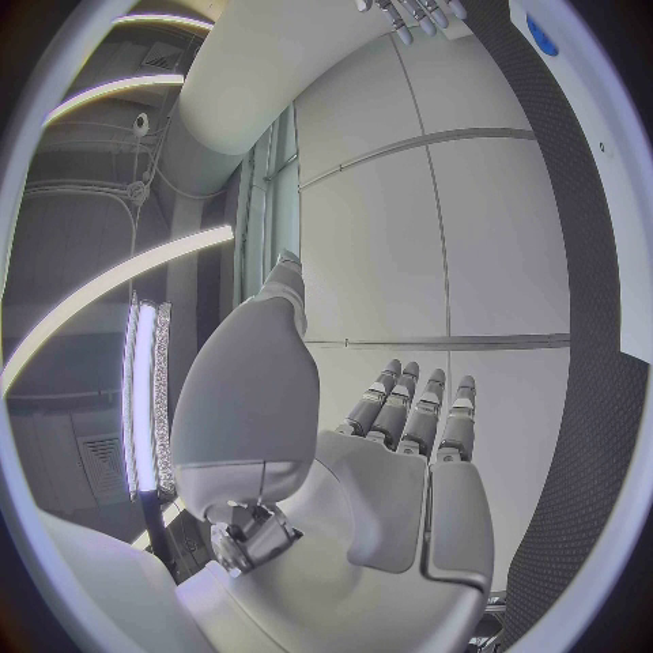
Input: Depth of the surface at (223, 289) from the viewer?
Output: Roughly 74.4 inches.
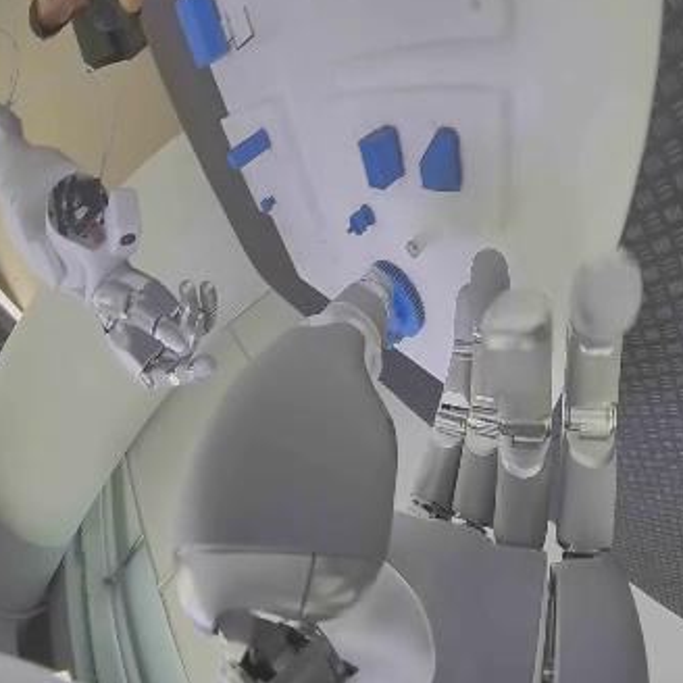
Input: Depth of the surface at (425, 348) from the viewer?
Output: Roughly 9.8 inches.
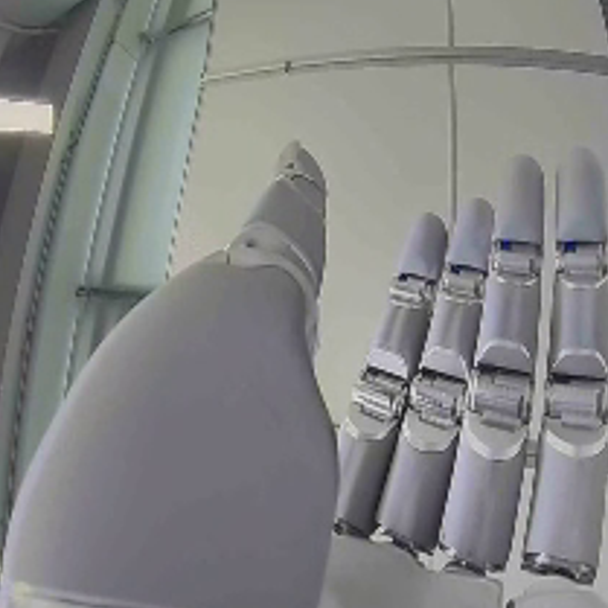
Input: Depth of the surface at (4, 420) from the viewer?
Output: Roughly 61.8 inches.
